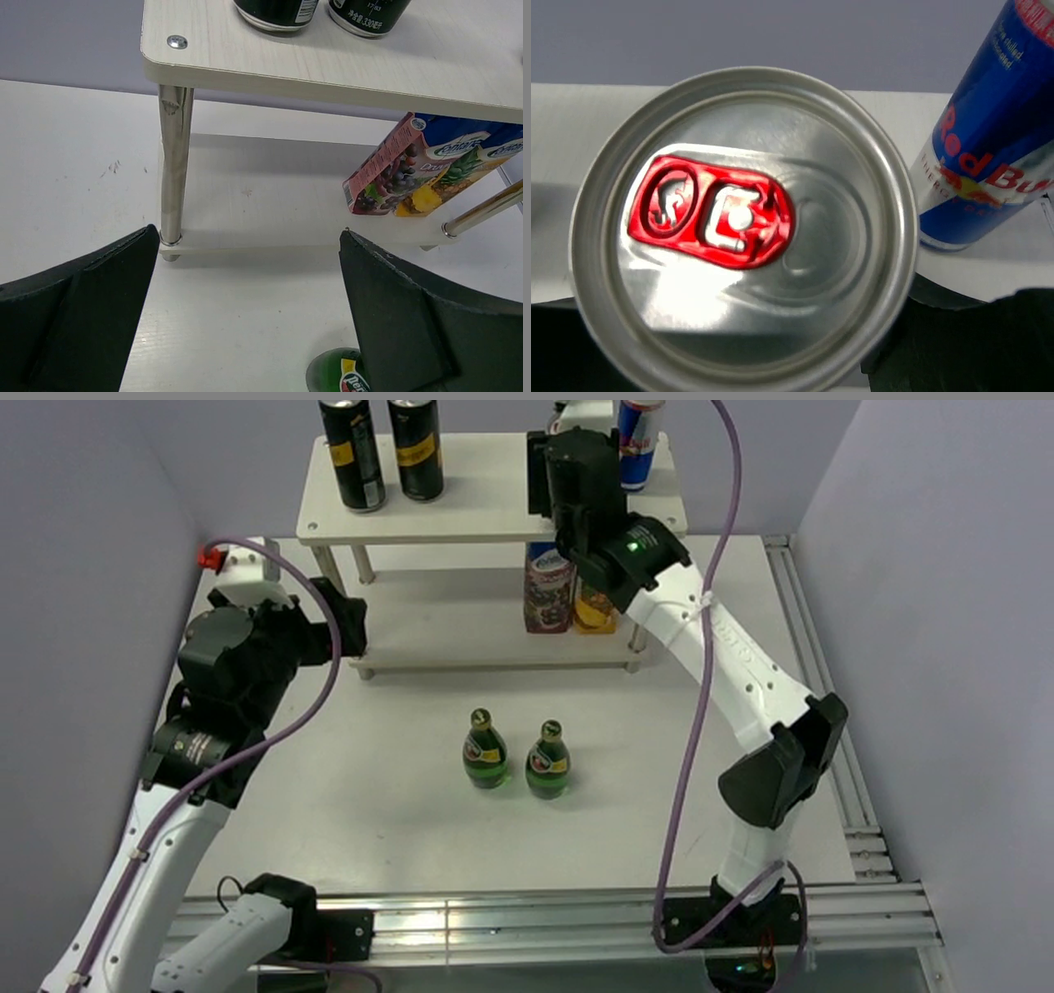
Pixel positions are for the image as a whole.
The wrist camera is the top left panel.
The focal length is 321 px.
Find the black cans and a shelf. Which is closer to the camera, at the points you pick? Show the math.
Black cans: at (278, 12), depth ≈ 19.6 cm
Shelf: at (458, 65), depth ≈ 25.7 cm
Compare the depths: 19.6 < 25.7
Closer to the camera: black cans
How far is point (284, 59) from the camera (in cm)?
20.3
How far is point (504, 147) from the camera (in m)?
0.38
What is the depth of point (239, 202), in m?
0.47
